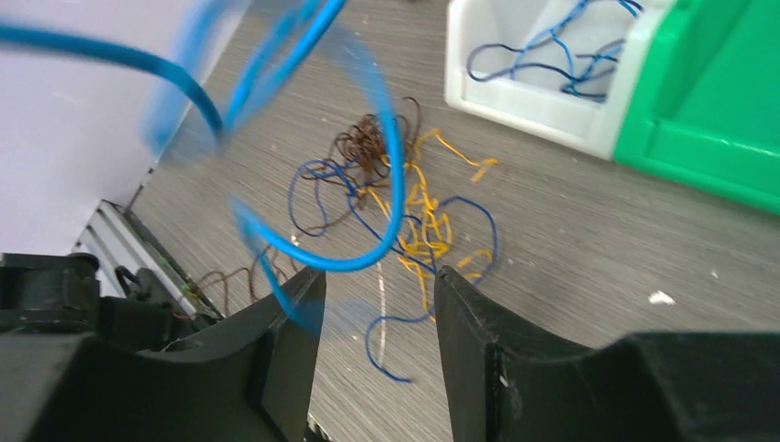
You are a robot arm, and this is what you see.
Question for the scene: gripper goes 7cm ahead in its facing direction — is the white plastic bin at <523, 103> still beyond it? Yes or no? yes
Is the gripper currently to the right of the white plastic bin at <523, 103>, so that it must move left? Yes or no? no
